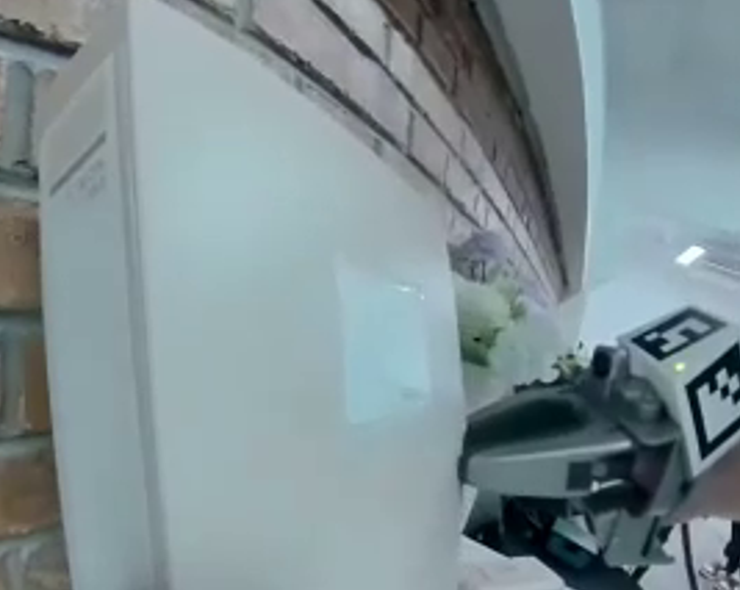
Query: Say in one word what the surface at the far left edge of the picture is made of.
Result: Brick
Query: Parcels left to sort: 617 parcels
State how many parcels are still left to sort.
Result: There are 617 parcels left to sort.
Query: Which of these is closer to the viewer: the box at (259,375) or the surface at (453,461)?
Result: box at (259,375)
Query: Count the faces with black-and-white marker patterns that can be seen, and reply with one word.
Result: Two
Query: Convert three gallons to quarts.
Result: Three gallons is equal to 12 quarts.
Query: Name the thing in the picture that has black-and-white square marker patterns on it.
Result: A robotic gripper
